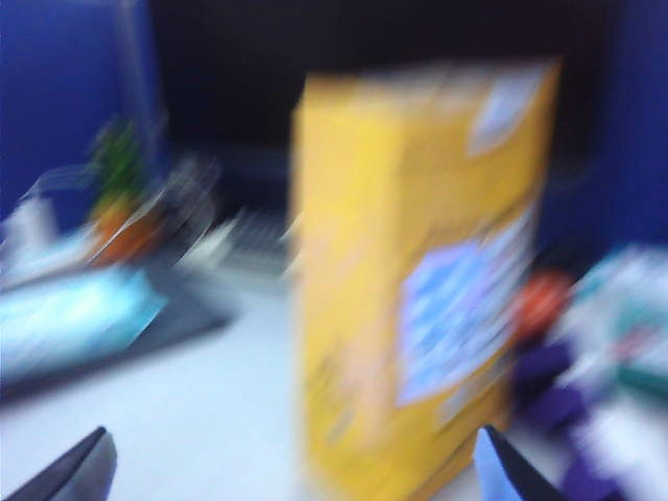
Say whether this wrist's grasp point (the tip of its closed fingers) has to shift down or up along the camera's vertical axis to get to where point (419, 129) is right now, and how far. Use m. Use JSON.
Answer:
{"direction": "up", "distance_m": 0.096}

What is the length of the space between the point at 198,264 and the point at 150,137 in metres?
0.331

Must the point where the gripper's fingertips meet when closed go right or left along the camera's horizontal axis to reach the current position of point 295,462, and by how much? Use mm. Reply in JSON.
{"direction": "left", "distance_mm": 27}

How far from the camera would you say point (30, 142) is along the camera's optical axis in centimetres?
78.7

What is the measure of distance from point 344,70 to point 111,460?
573 mm

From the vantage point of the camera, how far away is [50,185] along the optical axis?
82.5 centimetres

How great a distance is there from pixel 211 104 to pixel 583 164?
1.658 ft

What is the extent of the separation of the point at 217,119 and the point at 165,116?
99 mm

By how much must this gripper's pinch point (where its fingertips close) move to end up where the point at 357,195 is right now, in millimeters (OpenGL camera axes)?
(19, 66, -164)

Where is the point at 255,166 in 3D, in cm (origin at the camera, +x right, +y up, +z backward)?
(-12.6, 12.3, -70.7)

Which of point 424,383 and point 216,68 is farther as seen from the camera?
point 216,68

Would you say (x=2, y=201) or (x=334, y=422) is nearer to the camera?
(x=334, y=422)

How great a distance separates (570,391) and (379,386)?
0.170m

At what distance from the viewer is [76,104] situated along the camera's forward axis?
841 millimetres

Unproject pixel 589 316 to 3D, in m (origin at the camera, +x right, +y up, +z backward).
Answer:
(0.221, -0.060, -0.423)

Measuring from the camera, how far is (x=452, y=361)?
30.5 cm

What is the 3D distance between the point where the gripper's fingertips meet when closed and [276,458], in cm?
33.4

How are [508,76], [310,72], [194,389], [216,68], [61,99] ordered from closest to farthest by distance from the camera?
[194,389] → [508,76] → [310,72] → [216,68] → [61,99]

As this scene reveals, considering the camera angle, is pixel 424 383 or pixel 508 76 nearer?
pixel 424 383

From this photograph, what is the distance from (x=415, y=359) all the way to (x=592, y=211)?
0.483 m

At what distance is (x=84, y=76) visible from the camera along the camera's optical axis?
2.767 feet

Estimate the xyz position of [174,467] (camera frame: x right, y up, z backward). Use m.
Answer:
(-0.135, -0.179, -0.391)

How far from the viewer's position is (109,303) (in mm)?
529

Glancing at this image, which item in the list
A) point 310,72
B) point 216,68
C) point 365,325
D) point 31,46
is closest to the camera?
point 365,325

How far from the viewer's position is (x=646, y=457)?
0.315 m

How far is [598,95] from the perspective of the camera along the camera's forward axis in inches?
19.78

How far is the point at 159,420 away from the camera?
1.464ft
